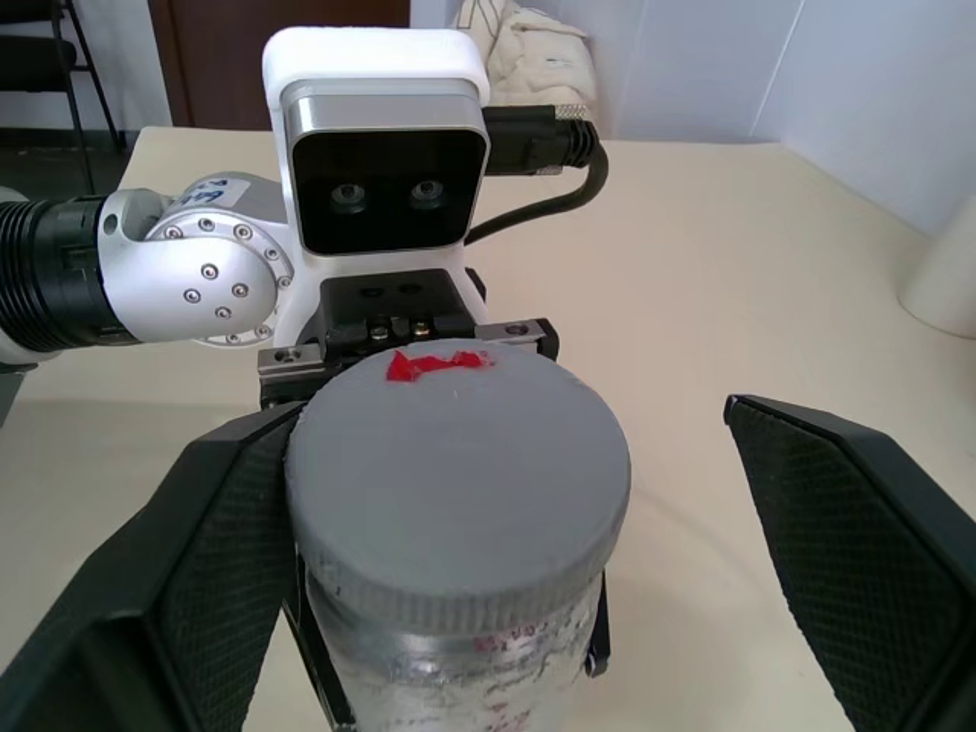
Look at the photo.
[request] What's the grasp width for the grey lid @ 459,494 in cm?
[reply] My estimate is 4.6 cm.
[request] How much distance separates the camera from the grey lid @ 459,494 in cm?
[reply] The depth is 7.9 cm.
